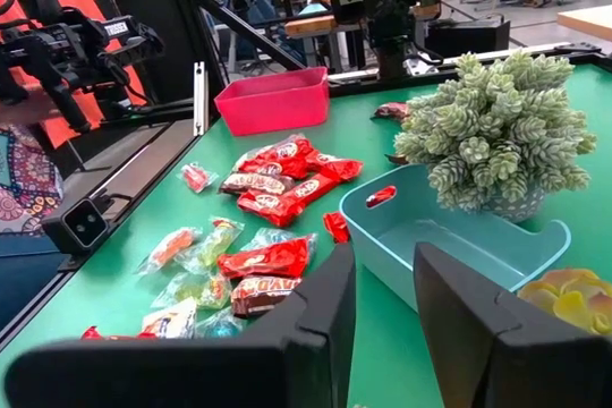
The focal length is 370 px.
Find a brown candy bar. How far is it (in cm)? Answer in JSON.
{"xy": [240, 181], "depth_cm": 44.6}
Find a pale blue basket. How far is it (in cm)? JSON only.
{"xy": [510, 254], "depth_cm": 28.4}
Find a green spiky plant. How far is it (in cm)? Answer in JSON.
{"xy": [498, 135], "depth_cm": 26.3}
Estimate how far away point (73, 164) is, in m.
2.91
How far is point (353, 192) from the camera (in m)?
0.31
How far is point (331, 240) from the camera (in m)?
0.36
